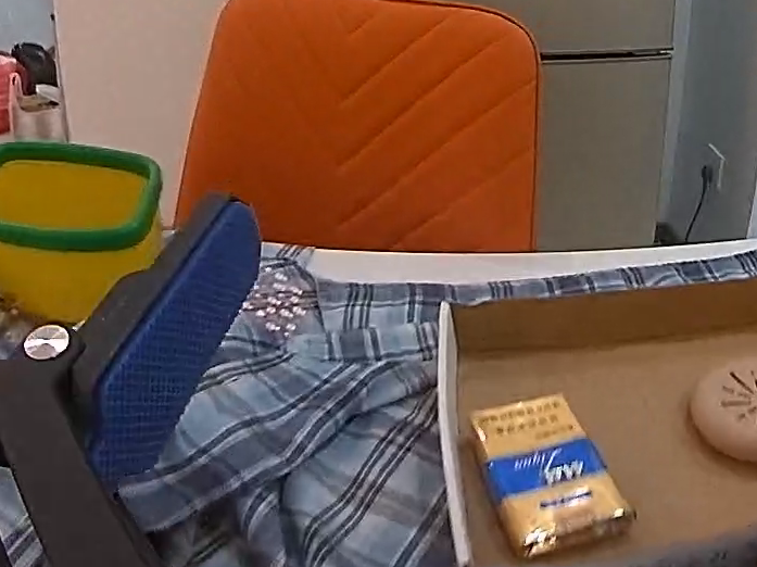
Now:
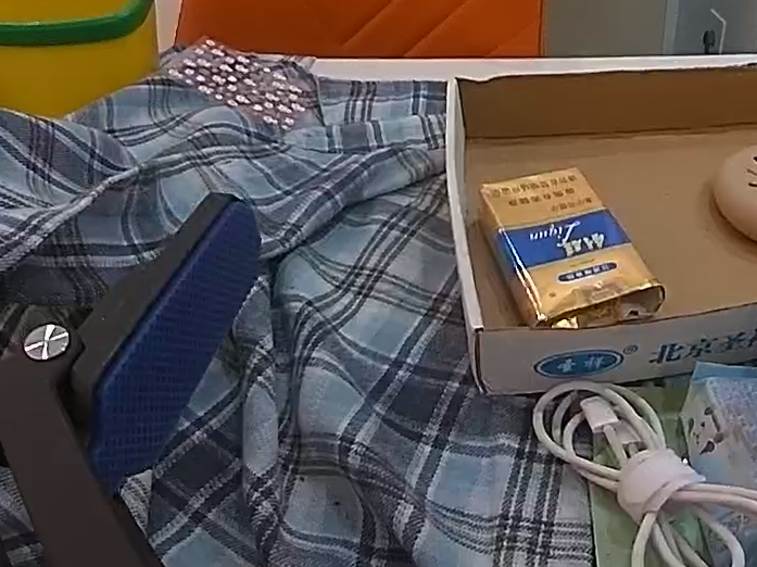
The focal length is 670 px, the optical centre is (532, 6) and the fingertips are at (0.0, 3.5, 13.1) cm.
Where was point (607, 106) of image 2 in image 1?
[592, 322]
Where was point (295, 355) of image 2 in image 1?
out of view
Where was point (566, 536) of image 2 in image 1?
out of view
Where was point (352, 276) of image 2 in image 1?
[353, 488]
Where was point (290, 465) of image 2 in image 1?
out of view
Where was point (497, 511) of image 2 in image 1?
out of view
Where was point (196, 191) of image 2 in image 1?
[207, 411]
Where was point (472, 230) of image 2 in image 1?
[463, 453]
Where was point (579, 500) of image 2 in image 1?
out of view
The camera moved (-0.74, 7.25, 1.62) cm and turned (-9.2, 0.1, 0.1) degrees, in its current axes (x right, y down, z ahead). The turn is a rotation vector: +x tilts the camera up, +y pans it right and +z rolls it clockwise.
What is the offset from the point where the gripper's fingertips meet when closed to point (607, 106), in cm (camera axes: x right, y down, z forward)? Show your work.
Same point in image 1: (592, 322)
Lens distortion: too large to triangulate
Depth ≈ 38.6 cm
Right of the camera ≈ 4.4 cm
Down from the camera ≈ 5.9 cm
Offset = (right, down, depth) − fingertips = (4.4, 5.9, 38.6) − (0.0, 3.5, 13.1) = (4.4, 2.4, 25.5) cm
Would closing now pinch that exact spot? no
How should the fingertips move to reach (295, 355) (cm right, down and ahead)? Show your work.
Same point in image 1: out of view, so can't triangulate
Depth ≈ 21.2 cm
Right of the camera ≈ -8.7 cm
Down from the camera ≈ 12.9 cm
Offset = (right, down, depth) − fingertips = (-8.7, 12.9, 21.2) − (0.0, 3.5, 13.1) = (-8.7, 9.4, 8.1) cm
Would closing now pinch that exact spot? no
